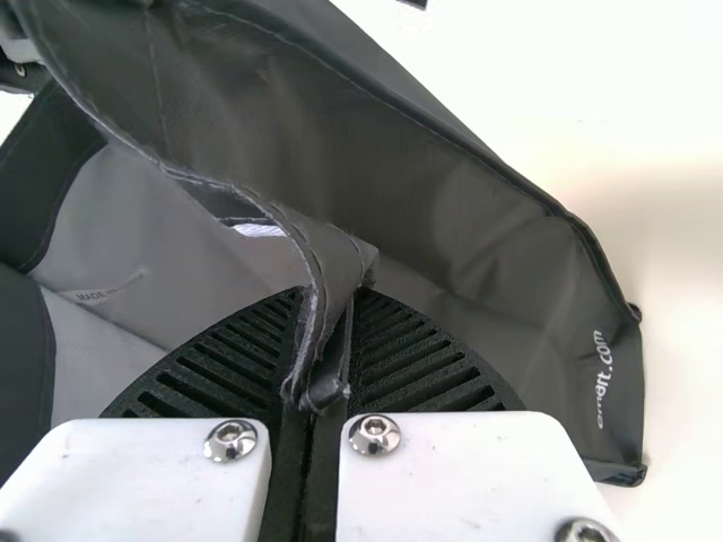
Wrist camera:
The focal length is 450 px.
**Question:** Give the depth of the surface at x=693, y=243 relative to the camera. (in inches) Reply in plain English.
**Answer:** In camera coordinates, the surface at x=693, y=243 has a depth of 13.4 inches.

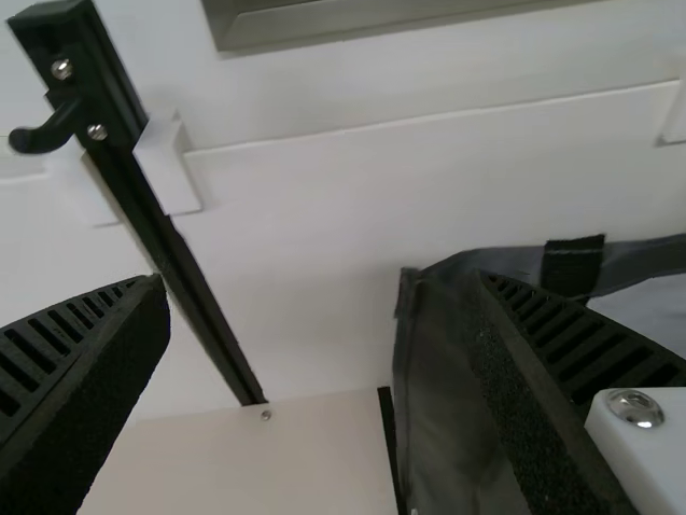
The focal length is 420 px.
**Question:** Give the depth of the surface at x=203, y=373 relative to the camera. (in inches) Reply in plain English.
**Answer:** In camera coordinates, the surface at x=203, y=373 has a depth of 21.1 inches.

